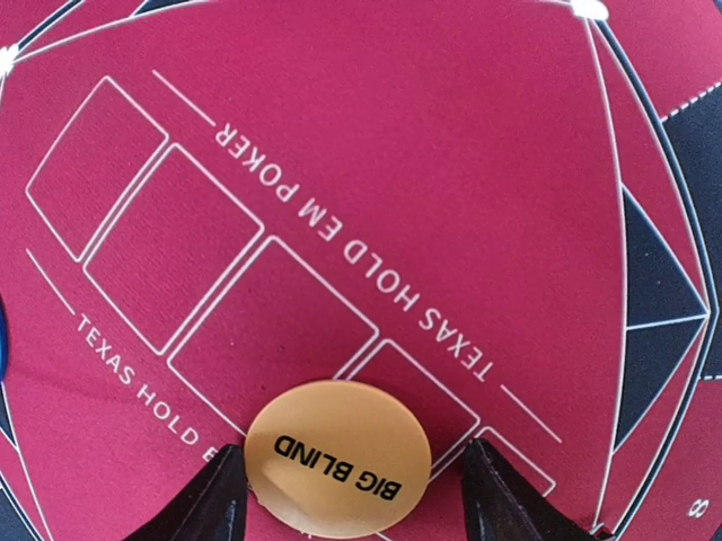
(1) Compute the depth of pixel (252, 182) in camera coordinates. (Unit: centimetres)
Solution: 9.3
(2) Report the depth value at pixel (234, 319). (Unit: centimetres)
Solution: 9.4
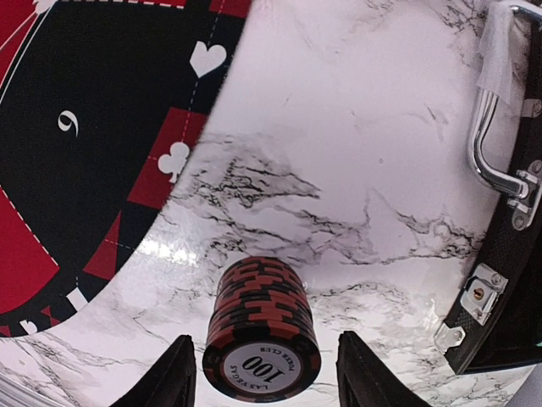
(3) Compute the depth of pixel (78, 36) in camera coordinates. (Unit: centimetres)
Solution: 9.6
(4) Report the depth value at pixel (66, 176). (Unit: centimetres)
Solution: 11.2
